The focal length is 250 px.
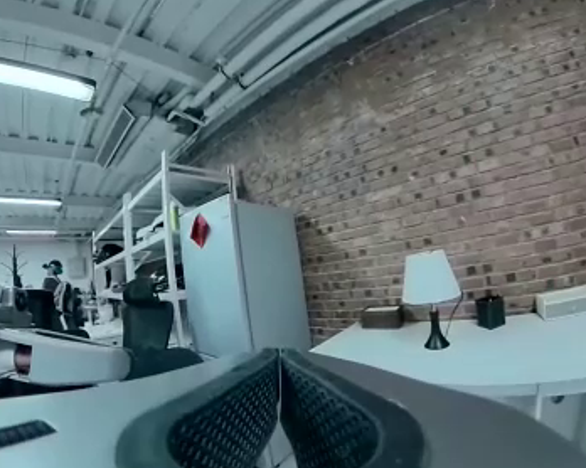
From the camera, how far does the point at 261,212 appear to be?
140.6cm

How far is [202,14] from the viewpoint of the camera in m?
1.399

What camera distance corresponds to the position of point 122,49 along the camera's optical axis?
1.314m

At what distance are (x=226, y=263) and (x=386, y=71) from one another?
144.6 cm

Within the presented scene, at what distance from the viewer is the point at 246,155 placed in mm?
2058

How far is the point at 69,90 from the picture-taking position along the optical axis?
50.03 inches

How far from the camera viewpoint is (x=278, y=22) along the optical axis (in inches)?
49.03

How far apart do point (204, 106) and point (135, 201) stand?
1.029 meters

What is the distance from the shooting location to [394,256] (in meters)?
1.334

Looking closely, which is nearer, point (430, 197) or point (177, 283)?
point (430, 197)

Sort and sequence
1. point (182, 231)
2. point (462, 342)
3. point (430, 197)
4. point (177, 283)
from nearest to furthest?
point (462, 342) < point (430, 197) < point (182, 231) < point (177, 283)

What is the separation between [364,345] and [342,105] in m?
1.400

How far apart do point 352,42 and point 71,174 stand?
4235 mm

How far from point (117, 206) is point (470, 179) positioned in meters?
5.318

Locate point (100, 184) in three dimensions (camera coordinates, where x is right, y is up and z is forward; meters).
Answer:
(-3.328, 0.847, 3.664)

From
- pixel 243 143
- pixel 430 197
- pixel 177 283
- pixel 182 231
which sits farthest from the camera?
pixel 243 143

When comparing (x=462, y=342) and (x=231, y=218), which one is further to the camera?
(x=231, y=218)

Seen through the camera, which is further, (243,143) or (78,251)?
(78,251)

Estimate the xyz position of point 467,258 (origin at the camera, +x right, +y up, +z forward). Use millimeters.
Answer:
(849, -123, 1109)

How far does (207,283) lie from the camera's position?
1.328m

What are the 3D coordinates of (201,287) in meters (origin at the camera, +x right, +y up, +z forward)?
(-0.517, -0.304, 1.368)

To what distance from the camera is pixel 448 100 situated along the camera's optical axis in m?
1.130

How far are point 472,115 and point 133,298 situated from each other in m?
2.194
